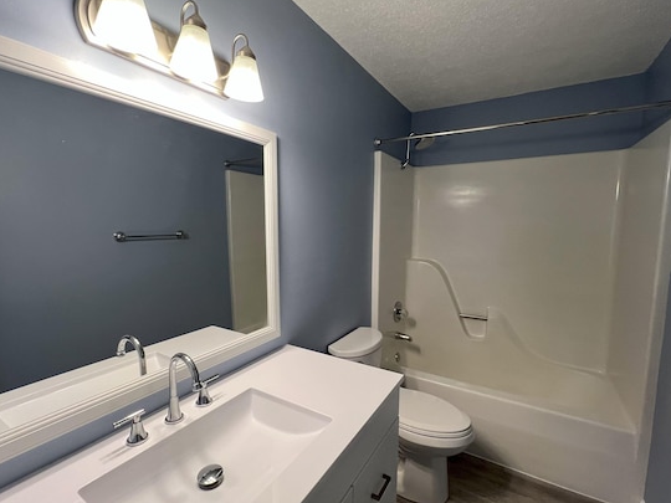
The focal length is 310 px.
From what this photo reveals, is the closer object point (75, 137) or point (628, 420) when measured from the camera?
point (75, 137)

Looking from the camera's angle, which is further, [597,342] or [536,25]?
[597,342]

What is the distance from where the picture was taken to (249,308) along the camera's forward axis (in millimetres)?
1229

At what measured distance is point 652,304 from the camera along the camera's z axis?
1500 mm

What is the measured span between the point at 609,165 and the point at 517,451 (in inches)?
75.8

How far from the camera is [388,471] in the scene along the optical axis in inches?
43.0

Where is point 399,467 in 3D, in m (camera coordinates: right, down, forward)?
(0.36, 1.21, 1.71)

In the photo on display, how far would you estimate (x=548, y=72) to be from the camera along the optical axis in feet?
6.35

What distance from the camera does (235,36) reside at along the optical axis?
1.08 m

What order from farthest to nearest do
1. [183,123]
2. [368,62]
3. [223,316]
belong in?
1. [368,62]
2. [223,316]
3. [183,123]

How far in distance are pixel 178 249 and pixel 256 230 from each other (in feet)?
1.03

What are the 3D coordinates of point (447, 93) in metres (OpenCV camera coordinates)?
(0.81, -1.15, 2.25)

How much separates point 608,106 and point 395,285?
1.84m

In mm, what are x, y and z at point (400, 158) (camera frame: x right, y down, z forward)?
(530, -763, 2520)

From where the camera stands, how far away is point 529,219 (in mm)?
2312

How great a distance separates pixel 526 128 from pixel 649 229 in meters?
1.06

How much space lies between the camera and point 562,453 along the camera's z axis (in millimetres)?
1664

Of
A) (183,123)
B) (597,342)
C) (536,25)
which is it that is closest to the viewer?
(183,123)

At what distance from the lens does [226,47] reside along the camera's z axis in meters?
1.05

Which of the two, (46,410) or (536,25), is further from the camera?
(536,25)

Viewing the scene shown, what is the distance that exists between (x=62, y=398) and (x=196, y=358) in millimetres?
340

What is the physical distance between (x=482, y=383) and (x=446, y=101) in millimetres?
2199

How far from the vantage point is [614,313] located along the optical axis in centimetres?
206
